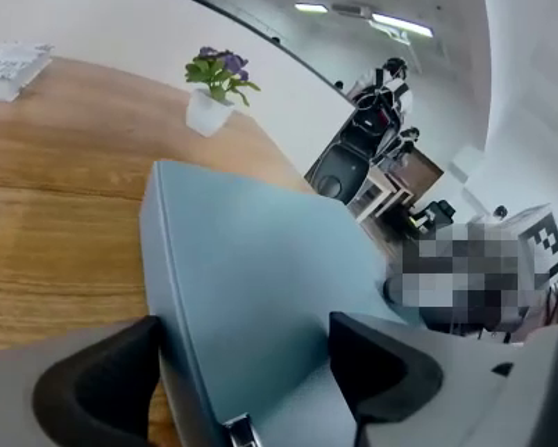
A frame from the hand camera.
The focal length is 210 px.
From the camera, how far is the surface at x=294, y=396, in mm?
74 mm
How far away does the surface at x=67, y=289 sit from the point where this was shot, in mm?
87 mm
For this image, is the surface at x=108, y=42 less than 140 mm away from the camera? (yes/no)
no
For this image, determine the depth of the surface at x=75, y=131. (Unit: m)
0.162 m
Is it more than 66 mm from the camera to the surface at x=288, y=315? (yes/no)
yes
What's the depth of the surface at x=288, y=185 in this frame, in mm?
404 mm
